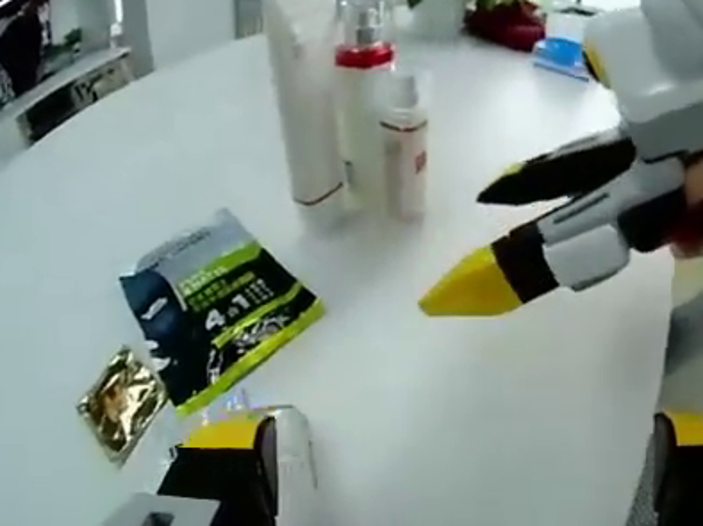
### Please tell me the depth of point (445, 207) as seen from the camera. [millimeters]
306 mm

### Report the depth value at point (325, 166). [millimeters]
259 mm

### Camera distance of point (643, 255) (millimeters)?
242 mm

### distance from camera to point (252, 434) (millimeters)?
100 mm

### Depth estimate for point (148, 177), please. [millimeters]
397 mm

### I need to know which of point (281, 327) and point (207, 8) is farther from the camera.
point (207, 8)

